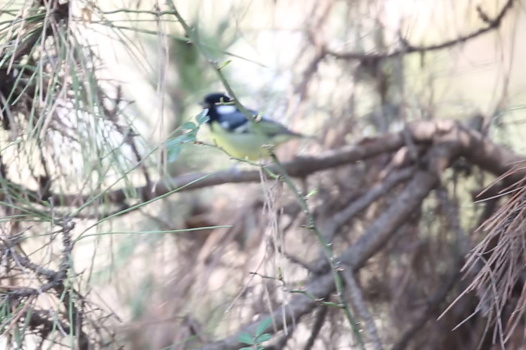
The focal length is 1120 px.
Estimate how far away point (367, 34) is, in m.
0.719
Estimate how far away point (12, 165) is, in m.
0.560
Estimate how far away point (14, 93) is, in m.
0.534
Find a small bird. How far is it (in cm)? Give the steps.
Location: (242, 129)
Opposite edges: (200, 104), (304, 137)
Size in pixels = √((304 − 200)² + (137 − 104)²) = 109 px
True size ≈ 10.0 cm
Depth = focal length × true size / size in pixels = 1120 × 10.0 / 109 = 102.8 cm
